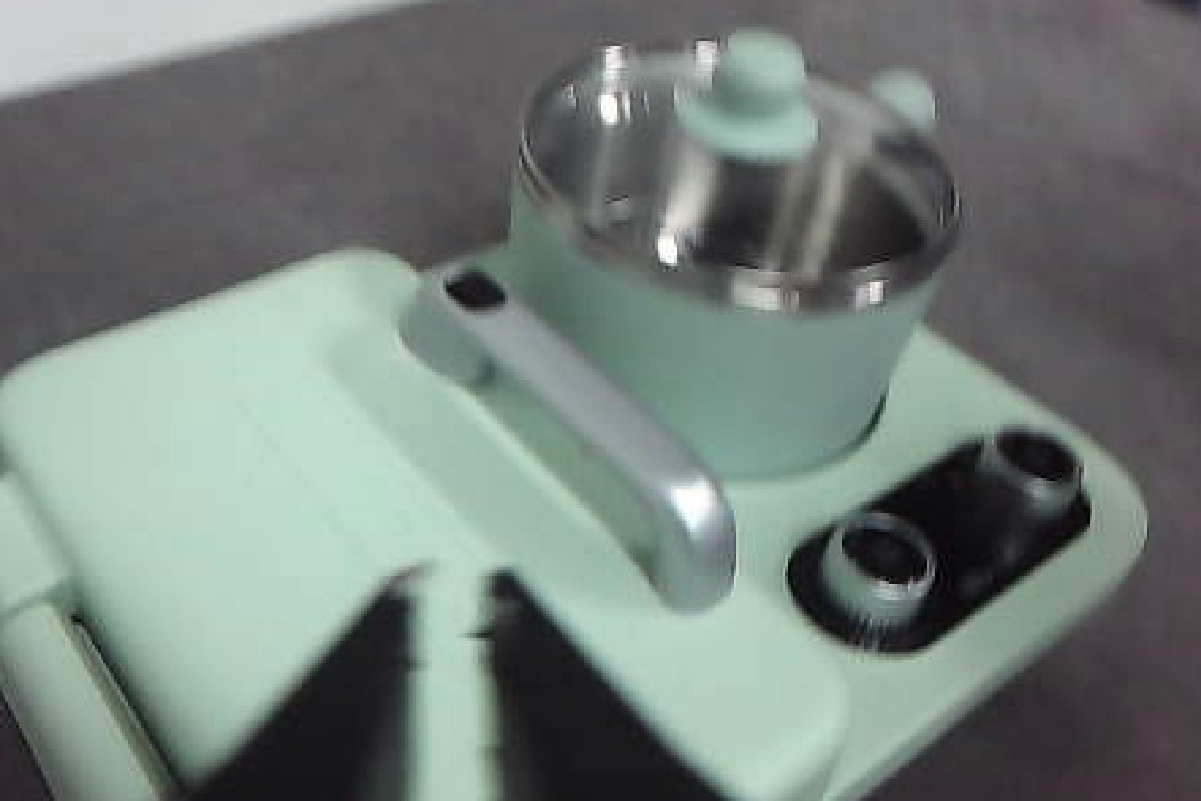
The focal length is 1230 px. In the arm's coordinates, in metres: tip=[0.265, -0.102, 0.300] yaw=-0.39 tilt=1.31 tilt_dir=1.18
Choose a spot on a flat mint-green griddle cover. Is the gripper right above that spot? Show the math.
Flat mint-green griddle cover: pixel (275, 511)
Spot straight below the gripper: below the picture
Error right in the picture: about -0.053 m
Error up in the picture: about 0.188 m
Picture right, in the arm's axes = (cos(yaw), sin(yaw)) = (cos(-0.39), sin(-0.39)) = (0.925, -0.380)
Picture up, in the arm's axes = (-sin(yaw), cos(yaw)) = (0.380, 0.925)
Move = error right * picture right + error up * picture up = -0.053 * (0.925, -0.380) + 0.188 * (0.380, 0.925) = (0.022, 0.194) m
New position = tip + move = (0.265, -0.102) + (0.022, 0.194) = (0.287, 0.092) m
Distance to move = sqrt(0.022^2 + 0.194^2) = 0.195 m
Lined up (within 0.02 m)? 0.195 >= 0.02, so no
